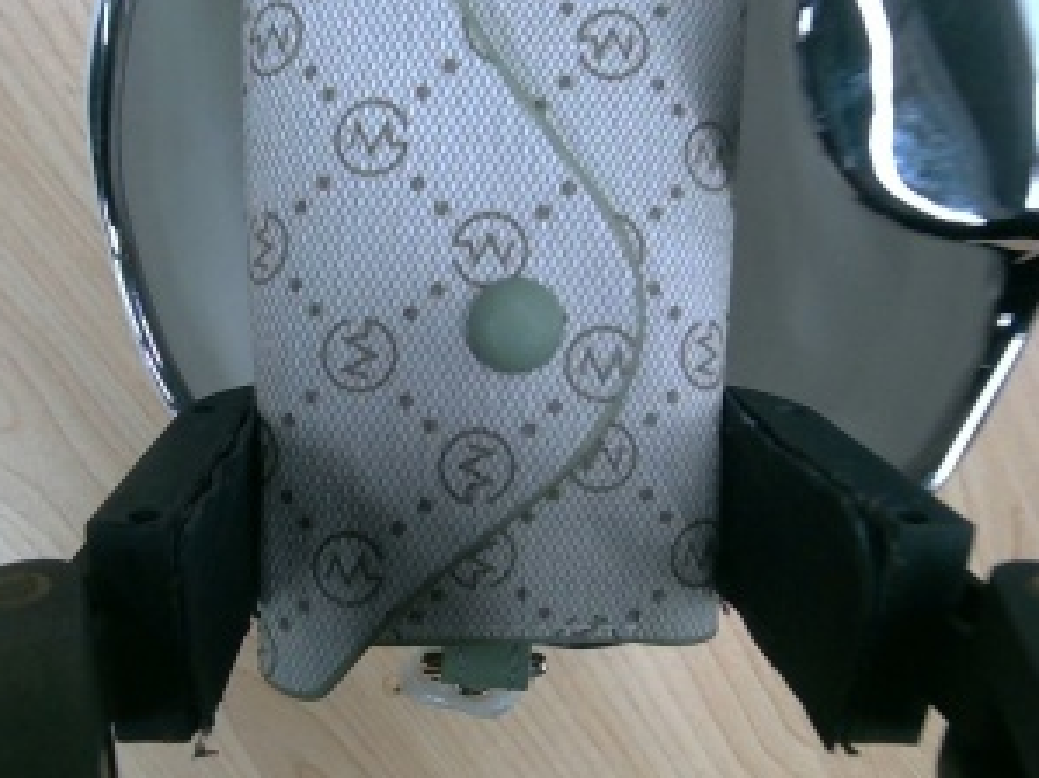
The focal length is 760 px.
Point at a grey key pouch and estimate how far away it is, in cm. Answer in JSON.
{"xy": [491, 321], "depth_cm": 7.5}
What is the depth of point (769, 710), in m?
0.238
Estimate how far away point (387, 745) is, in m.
0.216
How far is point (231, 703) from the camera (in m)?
0.205
